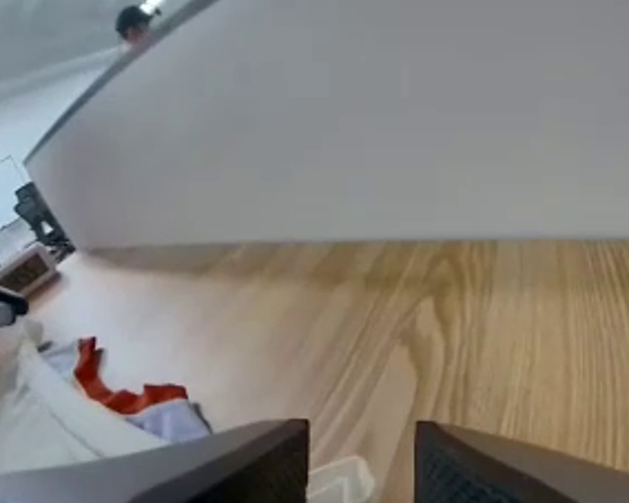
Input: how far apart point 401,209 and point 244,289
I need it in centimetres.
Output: Around 16.3cm.
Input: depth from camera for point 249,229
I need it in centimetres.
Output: Estimated at 39.2cm.
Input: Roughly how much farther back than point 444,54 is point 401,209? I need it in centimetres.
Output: I'd say 8.5cm.
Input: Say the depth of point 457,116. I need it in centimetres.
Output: It's roughly 21.1cm from the lens.
